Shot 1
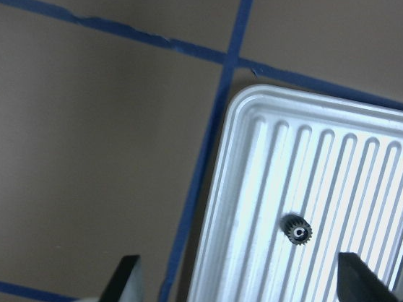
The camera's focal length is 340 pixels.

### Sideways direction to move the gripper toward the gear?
right

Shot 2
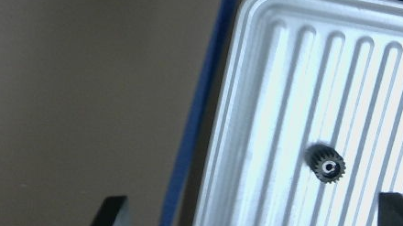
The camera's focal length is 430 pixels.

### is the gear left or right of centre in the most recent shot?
right

